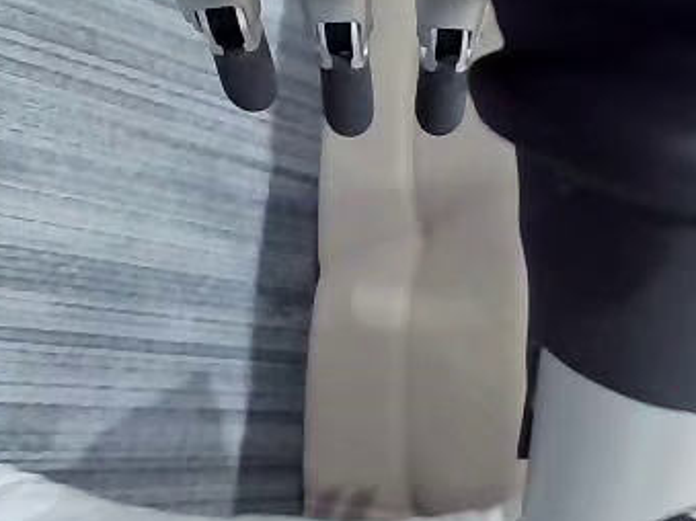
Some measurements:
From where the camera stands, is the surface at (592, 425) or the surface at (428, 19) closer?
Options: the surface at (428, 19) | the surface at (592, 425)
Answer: the surface at (592, 425)
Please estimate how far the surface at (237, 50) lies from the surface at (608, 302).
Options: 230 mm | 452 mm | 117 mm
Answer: 117 mm
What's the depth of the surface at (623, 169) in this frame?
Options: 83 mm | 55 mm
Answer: 55 mm
